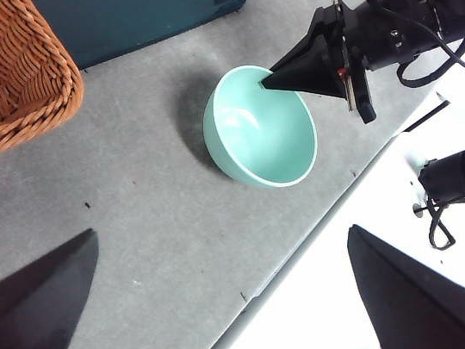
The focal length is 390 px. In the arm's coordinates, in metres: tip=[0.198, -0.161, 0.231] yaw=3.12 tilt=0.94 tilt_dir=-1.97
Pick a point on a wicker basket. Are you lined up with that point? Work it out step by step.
Wicker basket: pixel (12, 83)
Where the gripper would land, going straight down: (100, 306)
Gap right in the image: about -0.092 m
Gap up in the image: about 0.151 m
Image right, in the arm's axes = (cos(yaw), sin(yaw)) = (cos(3.12), sin(3.12)) = (-1.000, 0.022)
Image up, in the arm's axes = (-sin(yaw), cos(yaw)) = (-0.022, -1.000)
Move = gap right * image right + gap up * image up = -0.092 * (-1.000, 0.022) + 0.151 * (-0.022, -1.000) = (0.089, -0.153) m
New position = tip + move = (0.198, -0.161) + (0.089, -0.153) = (0.287, -0.314) m
Length of the move = sqrt(0.089^2 + (-0.153)^2) = 0.177 m
Lined up (within 0.02 m)? 0.177 >= 0.02, so no
